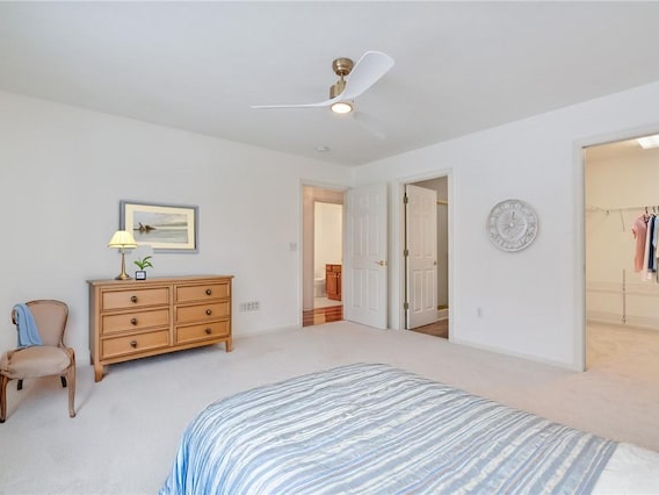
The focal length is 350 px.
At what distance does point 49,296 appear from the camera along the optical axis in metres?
3.32

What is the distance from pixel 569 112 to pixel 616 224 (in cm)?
314

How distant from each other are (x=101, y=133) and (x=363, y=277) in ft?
12.2

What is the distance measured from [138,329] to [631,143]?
6.40m

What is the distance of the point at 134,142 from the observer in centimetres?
377

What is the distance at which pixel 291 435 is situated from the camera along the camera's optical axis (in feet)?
3.48

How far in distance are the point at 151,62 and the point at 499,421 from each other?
120 inches

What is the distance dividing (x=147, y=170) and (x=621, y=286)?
6862 millimetres

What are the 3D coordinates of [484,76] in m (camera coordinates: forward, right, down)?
(2.72, 1.24, -1.37)

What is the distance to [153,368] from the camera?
3358 millimetres

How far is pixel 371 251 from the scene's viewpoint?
5.20 m

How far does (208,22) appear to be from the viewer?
2.12 m

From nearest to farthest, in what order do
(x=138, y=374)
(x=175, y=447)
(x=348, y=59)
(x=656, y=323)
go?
1. (x=175, y=447)
2. (x=348, y=59)
3. (x=138, y=374)
4. (x=656, y=323)

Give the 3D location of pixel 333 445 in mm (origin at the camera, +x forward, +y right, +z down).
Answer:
(1005, 14, 576)

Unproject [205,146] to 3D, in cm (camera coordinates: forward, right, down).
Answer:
(426, -150, -122)

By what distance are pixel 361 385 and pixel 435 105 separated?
2804 millimetres

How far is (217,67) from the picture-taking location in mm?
2635

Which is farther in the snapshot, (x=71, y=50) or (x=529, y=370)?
(x=529, y=370)

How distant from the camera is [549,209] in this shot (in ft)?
11.2

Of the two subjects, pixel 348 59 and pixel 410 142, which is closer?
pixel 348 59

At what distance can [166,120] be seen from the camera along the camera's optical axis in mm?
3759

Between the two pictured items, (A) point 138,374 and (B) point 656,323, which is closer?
(A) point 138,374

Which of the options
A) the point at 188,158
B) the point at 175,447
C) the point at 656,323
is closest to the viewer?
the point at 175,447
